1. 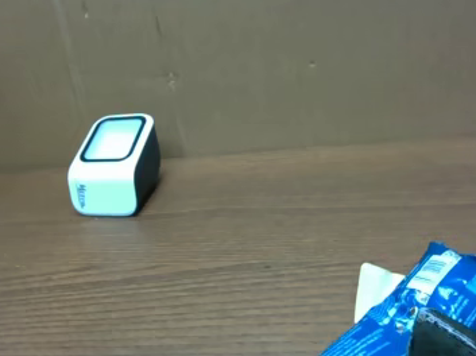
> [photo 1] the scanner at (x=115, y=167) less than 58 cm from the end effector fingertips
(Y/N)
Y.
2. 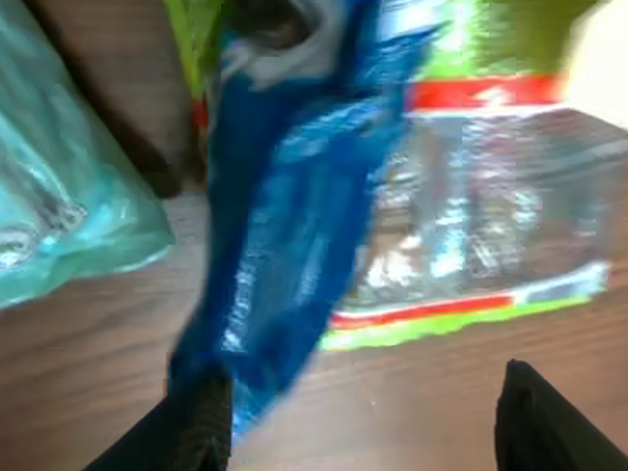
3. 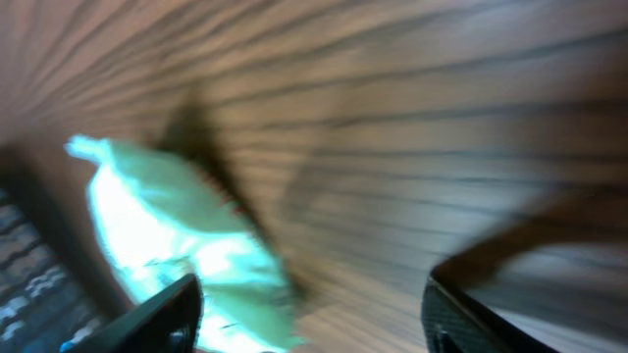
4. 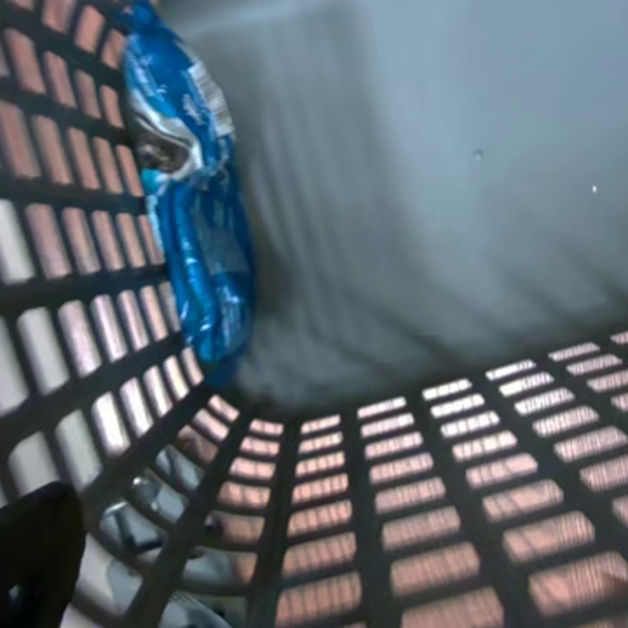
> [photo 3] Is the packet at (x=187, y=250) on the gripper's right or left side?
Left.
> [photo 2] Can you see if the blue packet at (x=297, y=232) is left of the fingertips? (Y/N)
Y.
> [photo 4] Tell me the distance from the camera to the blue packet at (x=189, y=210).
Around 28 cm.
